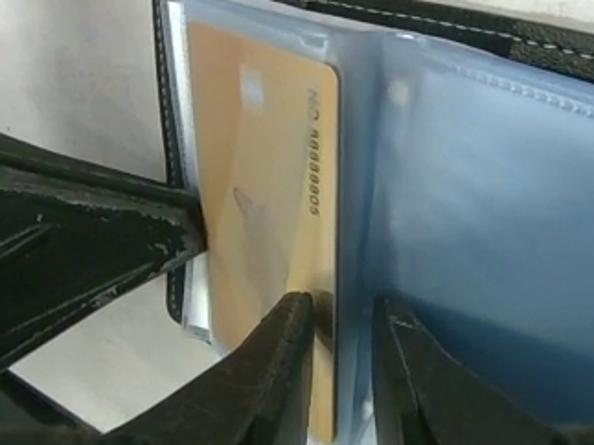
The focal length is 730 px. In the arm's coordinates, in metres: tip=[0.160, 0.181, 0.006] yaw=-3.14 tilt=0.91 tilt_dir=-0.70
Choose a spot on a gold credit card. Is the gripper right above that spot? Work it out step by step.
Gold credit card: pixel (263, 102)
Spot straight below the gripper: (342, 309)
Error right in the image ≈ -0.019 m
Error up in the image ≈ 0.040 m
Image right, in the arm's axes = (cos(yaw), sin(yaw)) = (cos(-3.14), sin(-3.14)) = (-1.000, -0.002)
Image up, in the arm's axes = (-sin(yaw), cos(yaw)) = (0.002, -1.000)
Move = error right × image right + error up × image up = -0.019 × (-1.000, -0.002) + 0.040 × (0.002, -1.000) = (0.019, -0.040) m
Goal = tip + move = (0.160, 0.181) + (0.019, -0.040) = (0.179, 0.141) m
Length of the move = √(0.019² + (-0.040)²) = 0.044 m
Lined up (within 0.02 m)? 0.044 ≥ 0.02, so no
